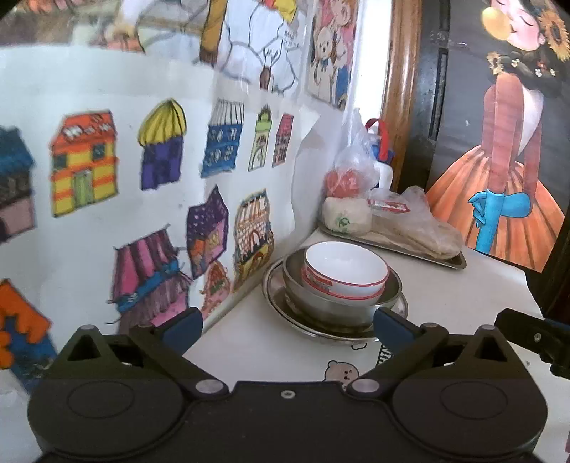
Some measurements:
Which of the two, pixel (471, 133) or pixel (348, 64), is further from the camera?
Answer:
Pixel (471, 133)
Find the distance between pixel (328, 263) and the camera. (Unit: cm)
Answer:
Roughly 26.4 cm
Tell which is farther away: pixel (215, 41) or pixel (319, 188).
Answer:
Pixel (319, 188)
